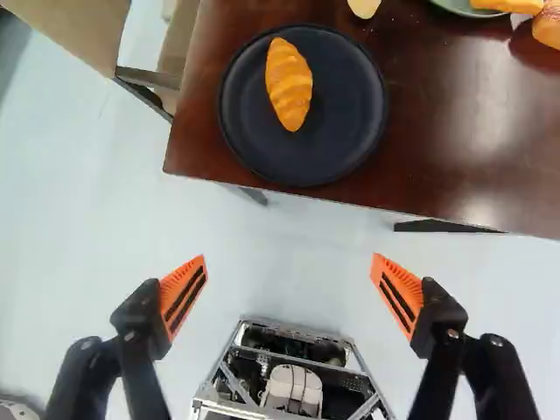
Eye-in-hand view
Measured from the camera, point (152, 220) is 103 centimeters away.
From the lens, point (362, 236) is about 99 centimeters away.
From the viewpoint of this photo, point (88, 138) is 107 centimeters away.
